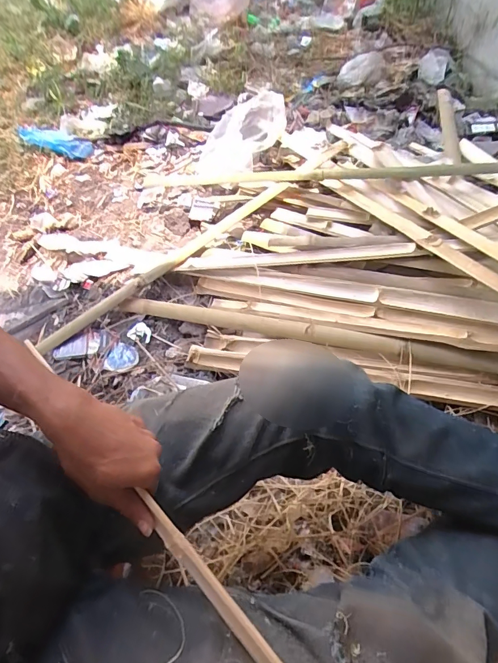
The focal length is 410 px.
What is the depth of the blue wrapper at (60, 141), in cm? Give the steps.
Edge pixels: (17, 128), (93, 153)
Actual span ≈ 25.2 cm
Span in the image = √((93 - 17)² + (153 - 128)²) = 80 px
Depth = focal length · actual span / span in the image = 410 · 25.2 / 80 = 129.2 cm
